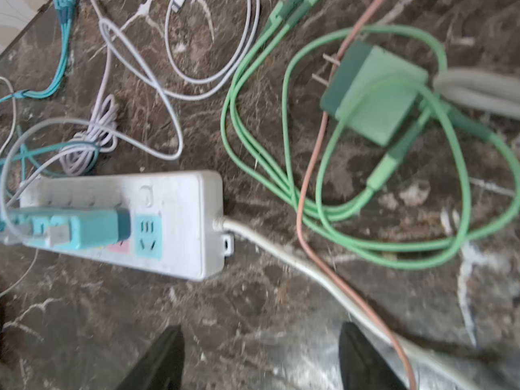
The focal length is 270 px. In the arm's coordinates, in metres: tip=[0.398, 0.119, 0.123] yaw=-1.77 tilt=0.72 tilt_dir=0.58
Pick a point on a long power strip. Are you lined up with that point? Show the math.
Long power strip: at (173, 203)
Spot straight below the gripper: (338, 264)
Gap right in the image ≈ -0.121 m
Gap up in the image ≈ 0.038 m
Image right, in the arm's axes = (cos(yaw), sin(yaw)) = (cos(-1.77), sin(-1.77)) = (-0.198, -0.980)
Image up, in the arm's axes = (-sin(yaw), cos(yaw)) = (0.980, -0.198)
Move = gap right × image right + gap up × image up = -0.121 × (-0.198, -0.980) + 0.038 × (0.980, -0.198) = (0.061, 0.111) m
Target = tip + move = (0.398, 0.119) + (0.061, 0.111) = (0.459, 0.230) m
Distance to move = √(0.061² + 0.111²) = 0.127 m
Lined up (within 0.02 m)? 0.127 ≥ 0.02, so no
